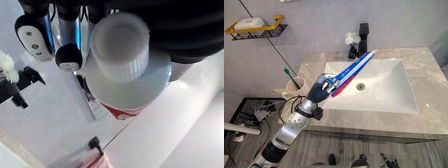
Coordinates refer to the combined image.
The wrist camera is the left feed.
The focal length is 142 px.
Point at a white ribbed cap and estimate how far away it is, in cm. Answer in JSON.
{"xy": [120, 47], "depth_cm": 5.7}
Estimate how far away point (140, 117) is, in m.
0.899
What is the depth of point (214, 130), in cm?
126.4
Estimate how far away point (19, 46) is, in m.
0.405
